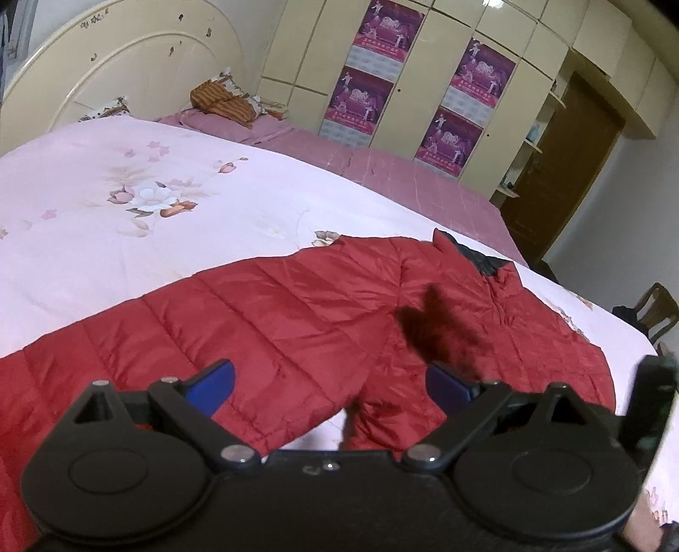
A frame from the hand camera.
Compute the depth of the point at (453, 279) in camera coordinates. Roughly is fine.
~14 inches
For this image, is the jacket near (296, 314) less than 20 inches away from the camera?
yes
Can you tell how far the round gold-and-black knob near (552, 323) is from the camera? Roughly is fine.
no round gold-and-black knob in this image
